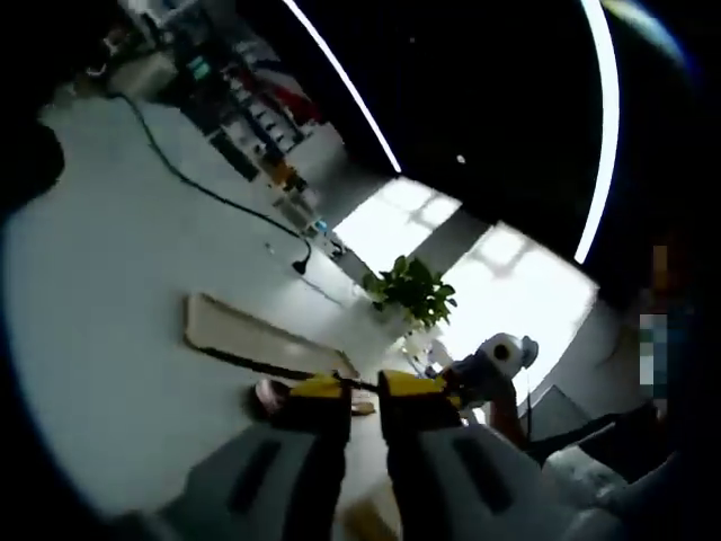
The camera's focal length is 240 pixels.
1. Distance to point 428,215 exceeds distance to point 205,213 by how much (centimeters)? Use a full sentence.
Relative to point 205,213, point 428,215 is further back by 338 centimetres.
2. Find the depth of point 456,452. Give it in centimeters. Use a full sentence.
Point 456,452 sits 5 centimetres from the camera.
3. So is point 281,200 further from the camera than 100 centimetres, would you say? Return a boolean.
true
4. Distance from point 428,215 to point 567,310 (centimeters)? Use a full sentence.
Point 428,215 lies at a distance from point 567,310 of about 251 centimetres.
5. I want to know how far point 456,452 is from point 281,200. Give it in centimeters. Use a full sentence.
The actual distance between point 456,452 and point 281,200 is close to 304 centimetres.
